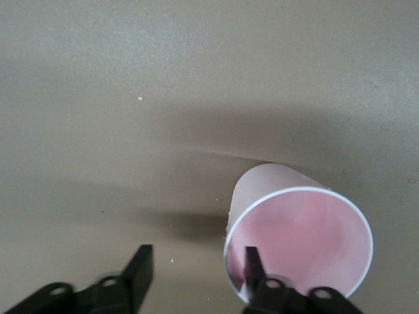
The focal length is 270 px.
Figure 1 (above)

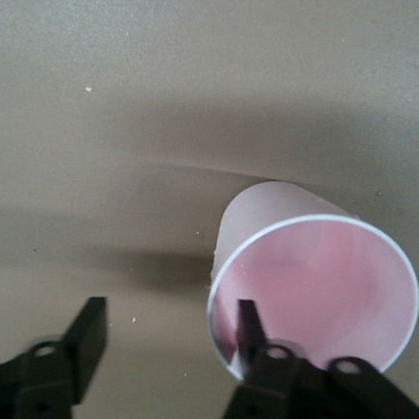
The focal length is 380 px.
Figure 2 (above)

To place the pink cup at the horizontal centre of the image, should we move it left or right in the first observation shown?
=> left
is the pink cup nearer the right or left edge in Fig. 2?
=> right
